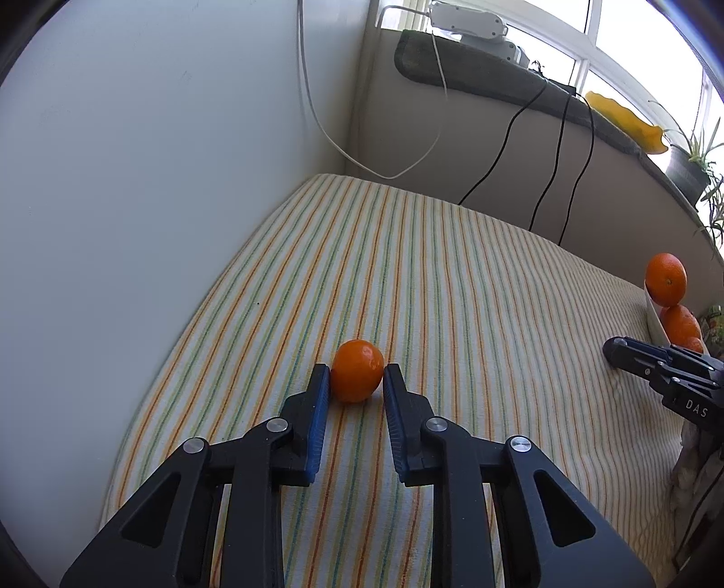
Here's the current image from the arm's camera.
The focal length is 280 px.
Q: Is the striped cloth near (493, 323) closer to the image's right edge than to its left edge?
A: Yes.
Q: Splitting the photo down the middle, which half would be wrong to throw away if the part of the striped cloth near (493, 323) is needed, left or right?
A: Right.
